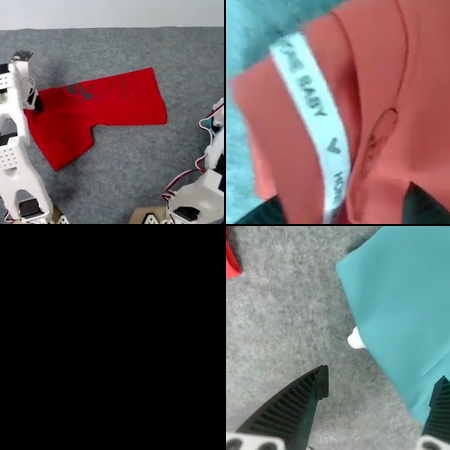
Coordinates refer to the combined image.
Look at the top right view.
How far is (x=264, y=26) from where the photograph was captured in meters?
0.126

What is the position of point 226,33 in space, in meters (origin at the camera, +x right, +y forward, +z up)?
(-0.039, 0.126, 0.027)

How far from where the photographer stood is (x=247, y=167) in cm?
14.3

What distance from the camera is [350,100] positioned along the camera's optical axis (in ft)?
0.364

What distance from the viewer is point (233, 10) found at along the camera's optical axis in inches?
4.87

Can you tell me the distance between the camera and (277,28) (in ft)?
0.415

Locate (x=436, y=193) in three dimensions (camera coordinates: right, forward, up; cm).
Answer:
(3.6, 13.0, -2.9)

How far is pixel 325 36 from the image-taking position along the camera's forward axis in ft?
0.355

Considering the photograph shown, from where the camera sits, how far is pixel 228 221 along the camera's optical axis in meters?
0.150

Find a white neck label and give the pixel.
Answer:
(318, 143)

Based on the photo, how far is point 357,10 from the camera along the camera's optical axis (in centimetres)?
11.1
